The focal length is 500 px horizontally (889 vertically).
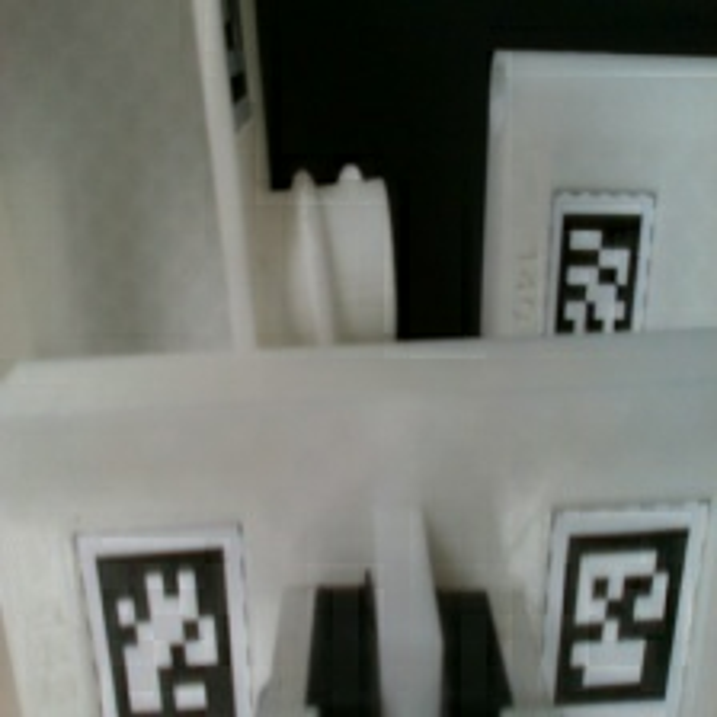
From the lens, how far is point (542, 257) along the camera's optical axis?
0.123m

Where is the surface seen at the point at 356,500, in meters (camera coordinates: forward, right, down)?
(0.072, -0.001, 0.012)

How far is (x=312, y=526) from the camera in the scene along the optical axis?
2.86 inches

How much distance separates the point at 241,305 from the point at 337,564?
3.0 centimetres

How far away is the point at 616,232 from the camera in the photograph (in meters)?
0.123

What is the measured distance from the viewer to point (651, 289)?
0.414 ft

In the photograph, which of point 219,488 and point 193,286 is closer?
point 219,488

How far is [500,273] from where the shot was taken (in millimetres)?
123

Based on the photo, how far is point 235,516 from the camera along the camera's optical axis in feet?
0.236

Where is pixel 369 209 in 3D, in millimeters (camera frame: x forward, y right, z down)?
(94, 1, -15)

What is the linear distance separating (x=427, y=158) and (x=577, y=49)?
0.130 feet

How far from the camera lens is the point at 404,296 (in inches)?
5.29

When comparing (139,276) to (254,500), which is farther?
(139,276)

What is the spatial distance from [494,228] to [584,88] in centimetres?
2.6

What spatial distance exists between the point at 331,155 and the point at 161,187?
0.042 m

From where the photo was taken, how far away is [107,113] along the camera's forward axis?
12.0cm

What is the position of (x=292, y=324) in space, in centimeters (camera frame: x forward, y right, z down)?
(9.3, -1.3, -0.3)

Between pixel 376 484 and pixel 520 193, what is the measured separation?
0.222 feet

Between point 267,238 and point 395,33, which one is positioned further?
point 395,33

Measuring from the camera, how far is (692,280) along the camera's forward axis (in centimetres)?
12.6

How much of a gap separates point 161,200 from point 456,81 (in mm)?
74
